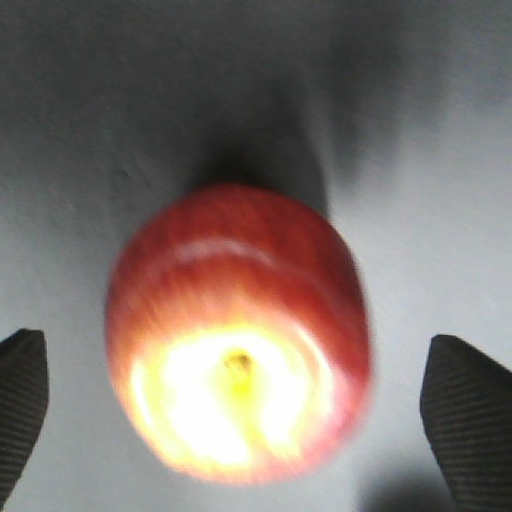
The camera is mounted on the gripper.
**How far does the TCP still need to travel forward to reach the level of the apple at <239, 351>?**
0.6 centimeters

